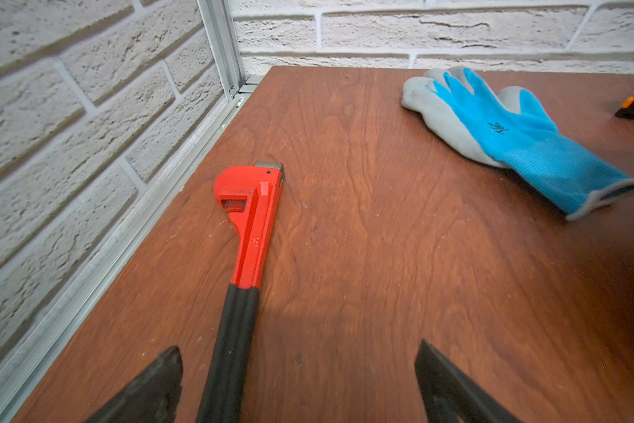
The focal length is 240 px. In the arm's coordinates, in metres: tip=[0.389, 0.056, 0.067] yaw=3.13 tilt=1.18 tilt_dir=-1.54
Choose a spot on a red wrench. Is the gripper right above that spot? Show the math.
Red wrench: pixel (252, 208)
Going straight down, the gripper lands at: (308, 382)
Error right in the picture ≈ -0.041 m
Error up in the picture ≈ 0.113 m
Picture right, in the arm's axes = (cos(yaw), sin(yaw)) = (cos(3.13), sin(3.13)) = (-1.000, 0.012)
Picture up, in the arm's axes = (-sin(yaw), cos(yaw)) = (-0.012, -1.000)
Move = error right · picture right + error up · picture up = -0.041 · (-1.000, 0.012) + 0.113 · (-0.012, -1.000) = (0.040, -0.113) m
Goal = tip + move = (0.389, 0.056) + (0.040, -0.113) = (0.429, -0.057) m
Length of the move = √(0.040² + (-0.113)²) = 0.120 m
Lined up (within 0.02 m)? 0.120 ≥ 0.02, so no
